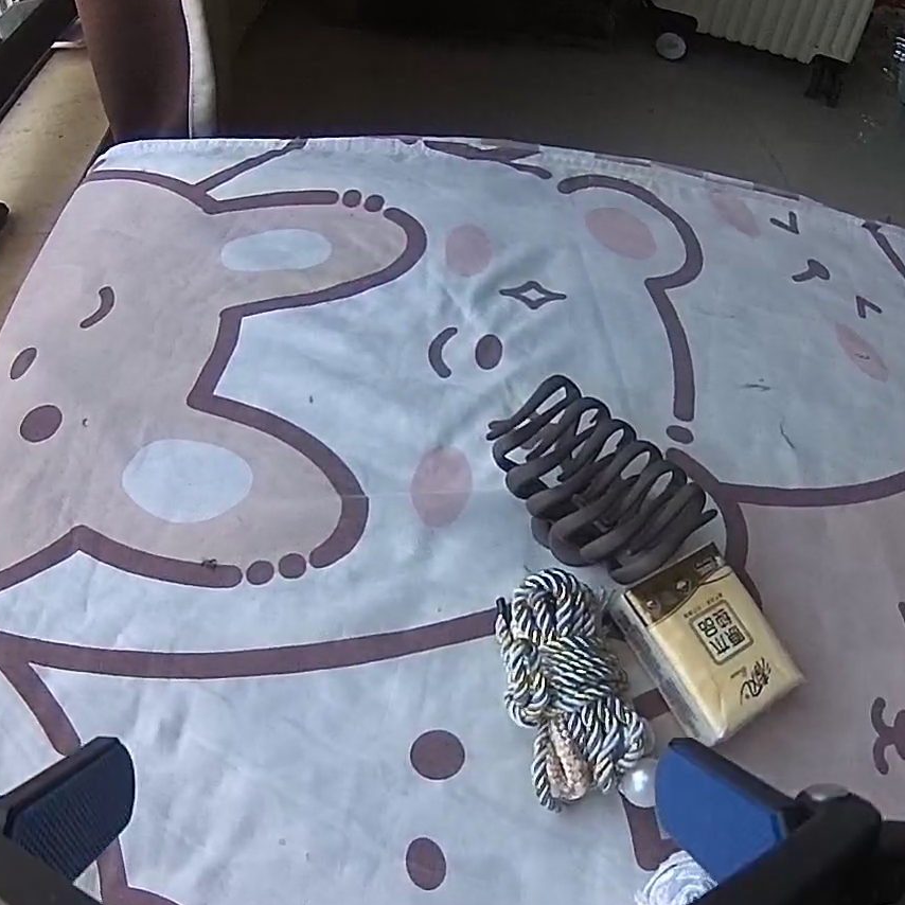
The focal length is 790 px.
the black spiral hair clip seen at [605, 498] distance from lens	31.7 centimetres
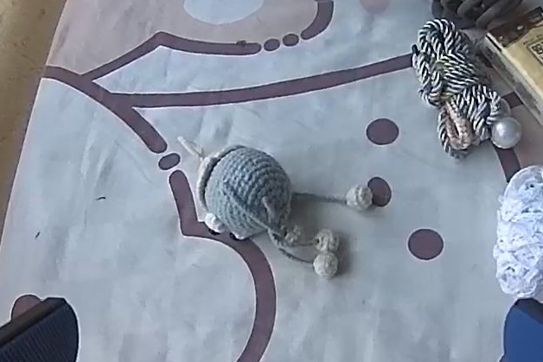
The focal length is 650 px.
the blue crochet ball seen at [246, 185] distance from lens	36.8 centimetres
